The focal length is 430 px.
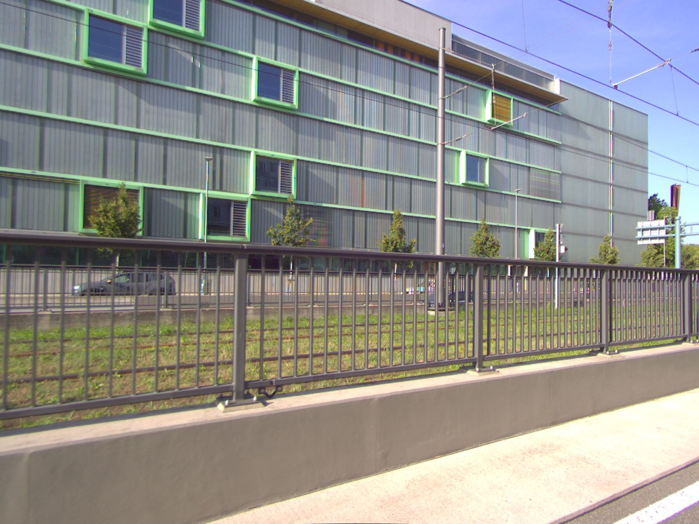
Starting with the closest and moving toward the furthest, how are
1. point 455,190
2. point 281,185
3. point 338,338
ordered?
1. point 338,338
2. point 281,185
3. point 455,190

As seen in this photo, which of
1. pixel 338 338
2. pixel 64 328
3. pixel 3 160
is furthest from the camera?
pixel 3 160

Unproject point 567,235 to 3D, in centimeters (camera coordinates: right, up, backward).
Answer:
(2829, 332, -5518)

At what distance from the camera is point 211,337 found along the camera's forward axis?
8301 millimetres

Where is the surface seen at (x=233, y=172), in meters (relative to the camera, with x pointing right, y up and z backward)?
(-9.07, 6.69, -33.89)

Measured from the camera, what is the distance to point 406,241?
1387 inches

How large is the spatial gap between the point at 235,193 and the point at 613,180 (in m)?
54.1

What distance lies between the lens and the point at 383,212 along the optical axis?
40836 millimetres

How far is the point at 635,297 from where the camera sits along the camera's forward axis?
17.6ft

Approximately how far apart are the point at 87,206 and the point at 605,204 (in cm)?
6173

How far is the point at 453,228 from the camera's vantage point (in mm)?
45336

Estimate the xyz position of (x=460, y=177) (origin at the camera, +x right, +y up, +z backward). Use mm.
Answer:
(11728, 8544, -45075)

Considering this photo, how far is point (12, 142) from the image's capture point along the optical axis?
2719 cm

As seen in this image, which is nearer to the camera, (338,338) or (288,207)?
(338,338)

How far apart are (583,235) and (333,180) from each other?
3832 centimetres

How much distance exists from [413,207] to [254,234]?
16352mm

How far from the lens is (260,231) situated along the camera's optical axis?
114 ft

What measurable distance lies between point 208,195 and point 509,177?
113 ft

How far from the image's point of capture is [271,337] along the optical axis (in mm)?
8232

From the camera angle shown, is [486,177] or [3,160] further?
[486,177]

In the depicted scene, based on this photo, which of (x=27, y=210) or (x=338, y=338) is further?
(x=27, y=210)

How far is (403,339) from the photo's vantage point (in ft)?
26.9

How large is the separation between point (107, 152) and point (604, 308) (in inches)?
1272
